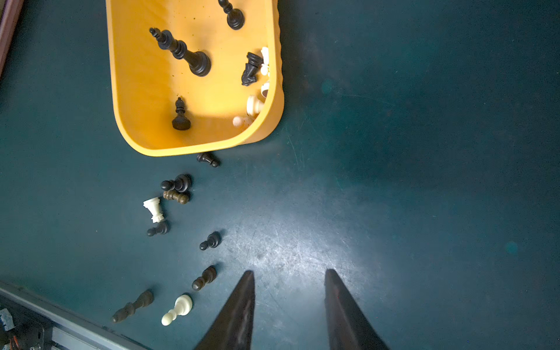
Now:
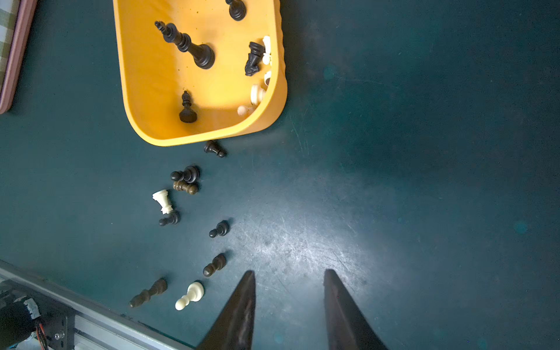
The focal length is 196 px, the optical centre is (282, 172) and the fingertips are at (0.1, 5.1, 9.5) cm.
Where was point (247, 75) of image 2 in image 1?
[244, 84]
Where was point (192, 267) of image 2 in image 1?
[181, 279]
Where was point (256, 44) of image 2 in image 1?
[253, 55]
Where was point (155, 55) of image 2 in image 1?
[149, 60]
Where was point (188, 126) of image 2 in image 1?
[181, 134]
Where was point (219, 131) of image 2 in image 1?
[214, 143]
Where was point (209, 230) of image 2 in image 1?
[200, 242]
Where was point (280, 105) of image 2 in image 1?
[276, 117]
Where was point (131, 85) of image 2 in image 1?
[122, 91]
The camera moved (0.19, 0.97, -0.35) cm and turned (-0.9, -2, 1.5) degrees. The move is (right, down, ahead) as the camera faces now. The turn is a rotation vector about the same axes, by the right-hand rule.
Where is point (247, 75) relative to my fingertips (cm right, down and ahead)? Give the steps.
In image 1: (244, 84)
Lens distortion: small
With the camera's turn undone = (244, 84) rotated by (0.9, 2, -1.5) degrees = (248, 82)
Parallax in y = 82 - 75 = 7 px, too small to triangulate
Estimated depth: about 22.5 cm
Right of the camera: about -4.0 cm
Down from the camera: about -10.4 cm
From the fingertips = (right, down, depth) - fingertips = (-4.0, -10.4, 22.5) - (0.1, 5.1, 9.5) = (-4.1, -15.5, 13.0) cm
Between the fingers? no
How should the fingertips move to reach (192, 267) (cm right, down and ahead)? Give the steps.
In image 1: (181, 279)
Lens distortion: small
With the camera's turn undone = (181, 279) rotated by (0.9, 2, -1.5) degrees = (193, 276)
Parallax in y = 276 - 267 = 9 px, too small to triangulate
Estimated depth: about 26.5 cm
Right of the camera: about -12.2 cm
Down from the camera: about 12.0 cm
From the fingertips = (right, down, depth) - fingertips = (-12.2, 12.0, 26.5) - (0.1, 5.1, 9.5) = (-12.3, 6.9, 17.0) cm
Between the fingers? no
